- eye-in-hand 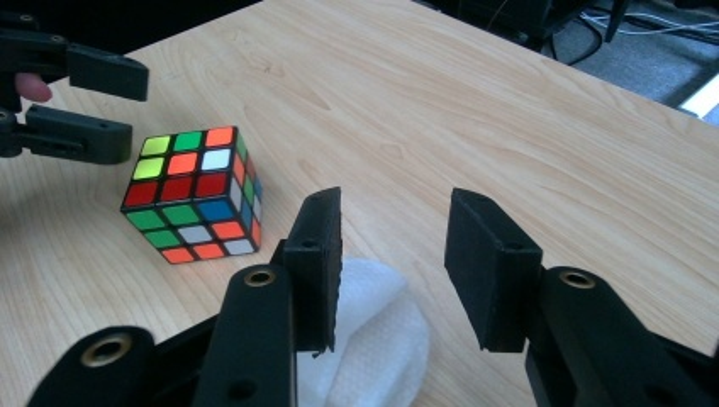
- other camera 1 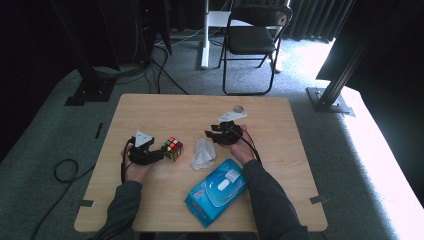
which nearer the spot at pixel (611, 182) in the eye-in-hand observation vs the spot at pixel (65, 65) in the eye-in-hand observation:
spot at pixel (65, 65) in the eye-in-hand observation
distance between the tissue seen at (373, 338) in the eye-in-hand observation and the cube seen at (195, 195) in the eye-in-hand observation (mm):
115
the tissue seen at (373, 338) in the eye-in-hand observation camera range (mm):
187
